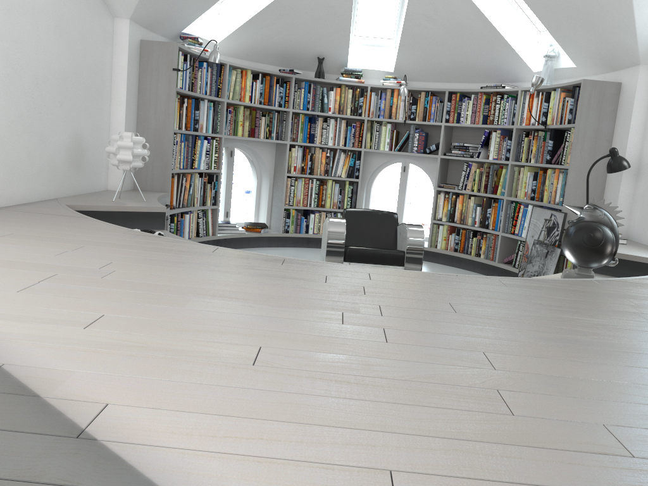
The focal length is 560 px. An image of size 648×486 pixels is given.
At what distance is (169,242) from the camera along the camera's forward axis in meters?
2.80

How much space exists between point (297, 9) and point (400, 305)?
15.6 ft

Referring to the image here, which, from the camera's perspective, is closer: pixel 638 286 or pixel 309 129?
pixel 638 286

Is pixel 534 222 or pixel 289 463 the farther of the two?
pixel 534 222

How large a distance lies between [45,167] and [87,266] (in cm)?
210

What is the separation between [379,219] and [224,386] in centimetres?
405

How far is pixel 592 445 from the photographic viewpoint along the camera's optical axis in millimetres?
1103

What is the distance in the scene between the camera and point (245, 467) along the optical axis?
36.2 inches

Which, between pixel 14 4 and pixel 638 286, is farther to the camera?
pixel 14 4

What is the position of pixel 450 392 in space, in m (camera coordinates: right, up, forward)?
(0.29, -0.38, 1.29)

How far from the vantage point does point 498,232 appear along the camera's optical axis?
6115 millimetres

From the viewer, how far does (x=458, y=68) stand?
21.5 feet

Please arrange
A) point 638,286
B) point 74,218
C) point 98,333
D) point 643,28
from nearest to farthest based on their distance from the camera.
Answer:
point 98,333, point 638,286, point 74,218, point 643,28

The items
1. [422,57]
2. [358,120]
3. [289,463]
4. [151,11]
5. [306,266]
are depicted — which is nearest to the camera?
[289,463]

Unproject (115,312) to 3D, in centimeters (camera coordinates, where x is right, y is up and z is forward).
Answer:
(-61, -25, 164)

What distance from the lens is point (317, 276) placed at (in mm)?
2340

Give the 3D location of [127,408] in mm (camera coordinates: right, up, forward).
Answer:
(-377, -350, 1076)

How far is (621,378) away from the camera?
4.88 feet

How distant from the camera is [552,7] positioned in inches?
192

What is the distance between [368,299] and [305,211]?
502cm

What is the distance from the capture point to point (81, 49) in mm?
4254

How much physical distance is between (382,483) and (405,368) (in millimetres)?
518

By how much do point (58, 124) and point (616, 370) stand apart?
12.6ft
